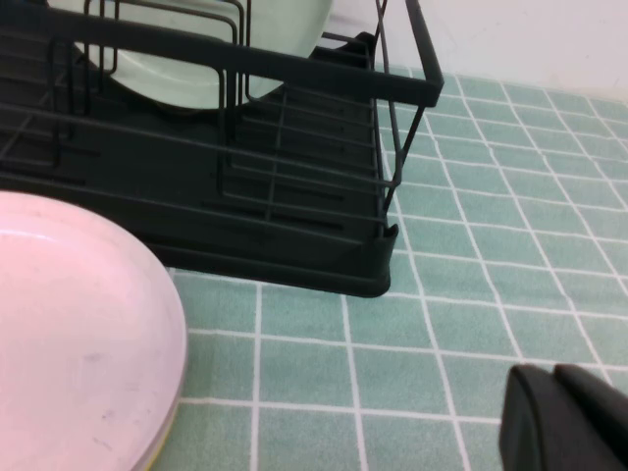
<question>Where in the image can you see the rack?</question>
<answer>(293, 226)</answer>
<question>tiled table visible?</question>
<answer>Yes.</answer>
